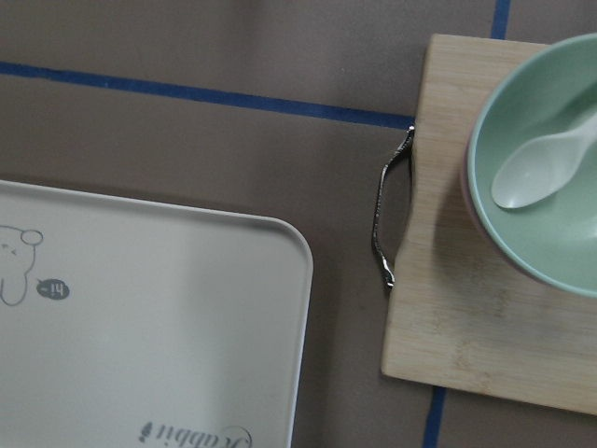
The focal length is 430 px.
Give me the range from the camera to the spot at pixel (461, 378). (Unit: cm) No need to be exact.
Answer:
29cm
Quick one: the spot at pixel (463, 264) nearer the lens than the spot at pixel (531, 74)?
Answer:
no
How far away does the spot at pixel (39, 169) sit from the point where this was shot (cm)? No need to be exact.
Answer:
35cm
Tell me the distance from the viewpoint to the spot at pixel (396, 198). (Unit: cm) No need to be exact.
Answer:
31cm
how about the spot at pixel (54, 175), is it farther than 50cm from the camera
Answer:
no
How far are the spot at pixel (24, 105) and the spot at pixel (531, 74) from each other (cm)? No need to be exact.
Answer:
37cm
